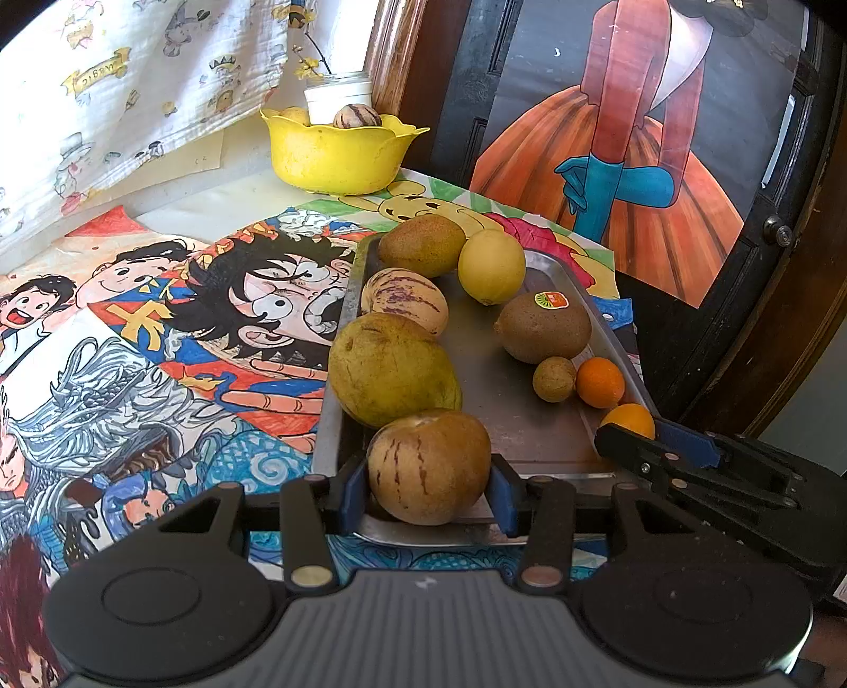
Is it correct to say that the small brown fruit at [555, 380] sits nearer to the camera than the tan striped melon?
No.
In a NumPy image array indexed as img[row, col] with row 0 at the top, is the row index of the lemon larger than that of the small orange at [600, 382]?
No.
If this image were displayed mirrored, would the small orange at [600, 382] show up on the right or left half?
Left.
Which is less likely to get stuck when fed through a small hole, the small brown fruit at [555, 380] or the lemon?
The small brown fruit.
Moving the center of a region of interest from the stickered kiwi over to the green mango, is the horizontal move to the left or right?
Left.
If the photo were rotated 90 degrees clockwise, would the small brown fruit at [555, 380] appear below or above the white jar?
Below.
